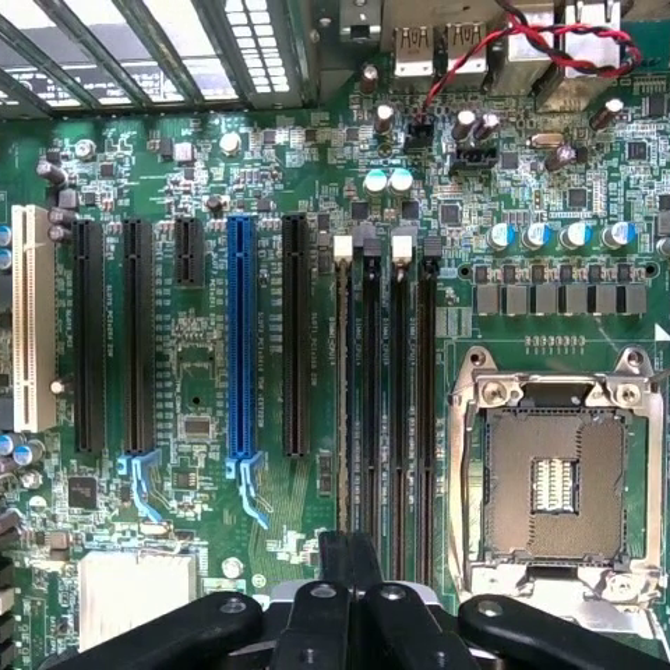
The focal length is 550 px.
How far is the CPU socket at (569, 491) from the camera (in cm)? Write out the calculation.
True span ~ 7.8 cm
Opposite edges: (448, 491), (663, 491)
Apparent span = 663 - 448 = 215 px
Distance from the camera = focal length * true span / apparent span = 550 * 7.8 / 215 = 20.0 cm
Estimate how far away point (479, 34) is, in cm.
18.7
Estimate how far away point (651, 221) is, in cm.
19.9
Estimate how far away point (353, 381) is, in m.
0.209
